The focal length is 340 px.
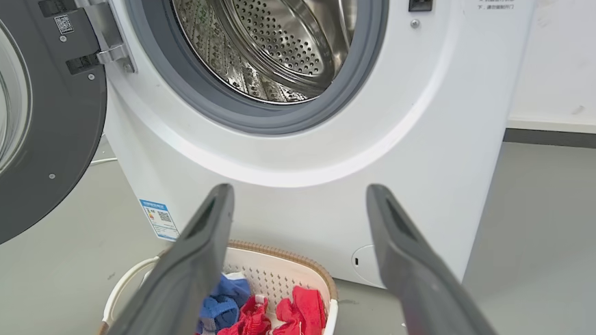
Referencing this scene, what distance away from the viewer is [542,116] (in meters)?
0.893

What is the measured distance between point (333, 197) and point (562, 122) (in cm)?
76.0

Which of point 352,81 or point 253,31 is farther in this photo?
point 253,31

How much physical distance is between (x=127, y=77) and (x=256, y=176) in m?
0.253

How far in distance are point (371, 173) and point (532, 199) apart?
0.543m

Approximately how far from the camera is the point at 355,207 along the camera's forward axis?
49.5cm

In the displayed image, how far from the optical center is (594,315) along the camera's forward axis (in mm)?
533

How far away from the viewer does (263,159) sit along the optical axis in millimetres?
523

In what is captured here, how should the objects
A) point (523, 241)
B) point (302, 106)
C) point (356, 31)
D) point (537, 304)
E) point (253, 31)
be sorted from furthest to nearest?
1. point (253, 31)
2. point (523, 241)
3. point (537, 304)
4. point (302, 106)
5. point (356, 31)

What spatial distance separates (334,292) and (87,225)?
2.402 feet

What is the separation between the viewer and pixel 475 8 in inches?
12.14

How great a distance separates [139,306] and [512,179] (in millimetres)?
946

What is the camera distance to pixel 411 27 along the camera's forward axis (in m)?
0.354

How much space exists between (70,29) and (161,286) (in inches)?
19.20

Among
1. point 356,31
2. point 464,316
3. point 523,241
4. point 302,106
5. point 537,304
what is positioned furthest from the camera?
point 523,241

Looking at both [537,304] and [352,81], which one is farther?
[537,304]

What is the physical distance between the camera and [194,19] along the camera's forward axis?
2.309 feet

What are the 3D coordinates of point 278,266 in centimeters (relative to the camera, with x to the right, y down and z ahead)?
(-3.1, 15.7, 53.3)

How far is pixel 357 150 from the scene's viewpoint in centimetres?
45.5

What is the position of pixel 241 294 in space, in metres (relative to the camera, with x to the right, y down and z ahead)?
(-0.094, 0.207, 0.547)

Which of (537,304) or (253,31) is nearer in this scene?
(537,304)

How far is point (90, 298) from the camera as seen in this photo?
676mm

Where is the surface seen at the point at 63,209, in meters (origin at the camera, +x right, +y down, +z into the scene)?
(-0.670, 0.120, 0.947)
